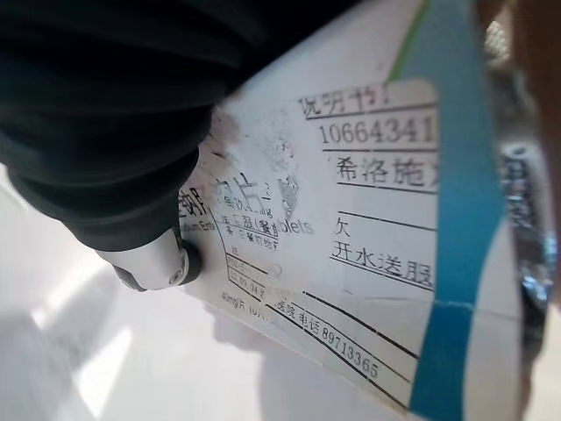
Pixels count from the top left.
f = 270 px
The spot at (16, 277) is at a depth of 208mm.
